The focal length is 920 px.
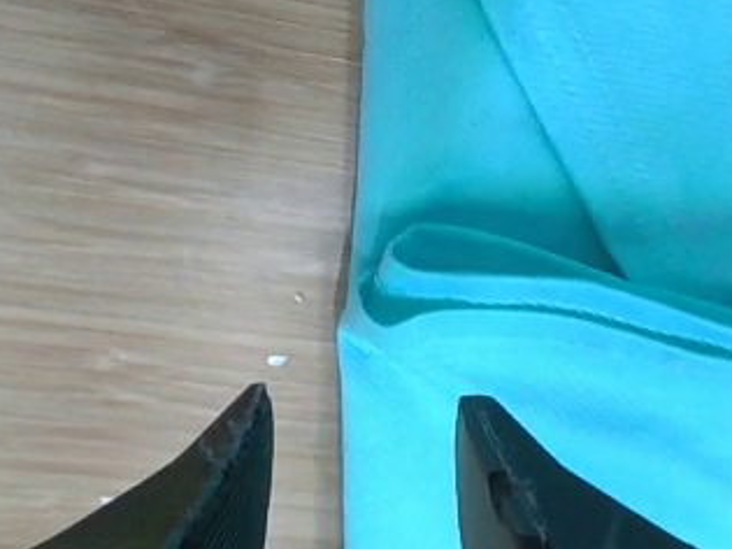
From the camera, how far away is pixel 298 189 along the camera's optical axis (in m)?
0.20

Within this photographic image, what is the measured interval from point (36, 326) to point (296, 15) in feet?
0.30

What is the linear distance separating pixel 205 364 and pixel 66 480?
0.164ft

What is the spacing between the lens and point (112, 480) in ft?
0.76

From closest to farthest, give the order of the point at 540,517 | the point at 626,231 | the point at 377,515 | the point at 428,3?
the point at 540,517, the point at 428,3, the point at 626,231, the point at 377,515

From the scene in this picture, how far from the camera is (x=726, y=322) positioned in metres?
0.20

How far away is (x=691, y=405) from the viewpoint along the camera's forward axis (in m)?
0.21

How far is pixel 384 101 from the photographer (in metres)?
0.19

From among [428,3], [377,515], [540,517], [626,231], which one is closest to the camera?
[540,517]

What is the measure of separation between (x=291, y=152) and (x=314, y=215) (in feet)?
0.05

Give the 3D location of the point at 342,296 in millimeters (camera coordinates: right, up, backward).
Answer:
(-5, -5, -214)

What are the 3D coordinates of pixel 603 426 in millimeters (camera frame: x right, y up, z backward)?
(57, -37, -218)

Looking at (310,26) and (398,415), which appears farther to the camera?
(398,415)

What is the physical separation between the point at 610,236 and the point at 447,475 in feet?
0.24

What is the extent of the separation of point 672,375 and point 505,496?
123mm

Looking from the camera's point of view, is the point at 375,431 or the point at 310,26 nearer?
the point at 310,26

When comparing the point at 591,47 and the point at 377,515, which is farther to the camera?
the point at 377,515

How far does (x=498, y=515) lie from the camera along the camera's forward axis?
9.4 cm

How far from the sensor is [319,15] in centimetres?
18.2

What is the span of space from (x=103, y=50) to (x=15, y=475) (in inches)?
4.41

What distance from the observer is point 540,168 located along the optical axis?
0.649ft

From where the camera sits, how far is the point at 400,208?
197 millimetres

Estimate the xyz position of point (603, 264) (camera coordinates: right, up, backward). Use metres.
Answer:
(0.054, 0.002, -0.207)
